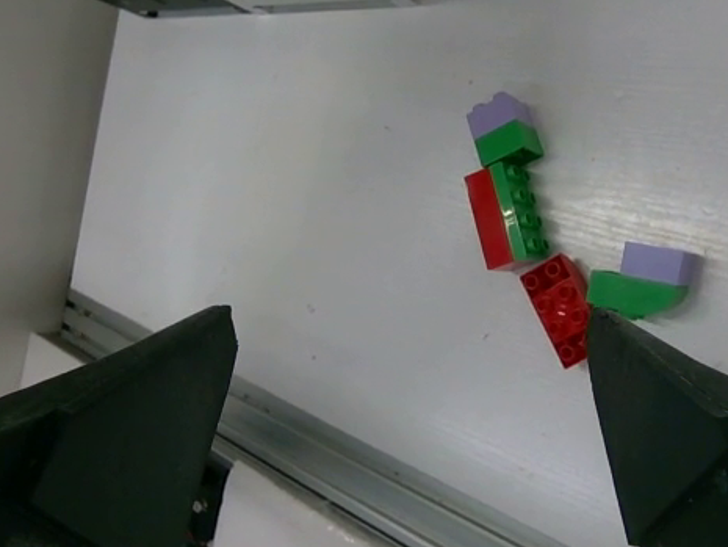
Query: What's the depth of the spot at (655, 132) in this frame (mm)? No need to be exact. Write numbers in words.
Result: Three hundred forty-three millimetres
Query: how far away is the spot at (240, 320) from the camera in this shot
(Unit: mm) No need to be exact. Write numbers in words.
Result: Five hundred seventy-five millimetres
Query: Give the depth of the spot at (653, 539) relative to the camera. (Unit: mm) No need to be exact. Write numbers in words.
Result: One hundred one millimetres
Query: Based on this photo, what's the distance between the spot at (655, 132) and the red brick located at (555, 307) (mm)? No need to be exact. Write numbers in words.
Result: One hundred twenty millimetres
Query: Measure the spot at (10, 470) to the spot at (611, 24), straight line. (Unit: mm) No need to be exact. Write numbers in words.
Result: Three hundred eighty-seven millimetres
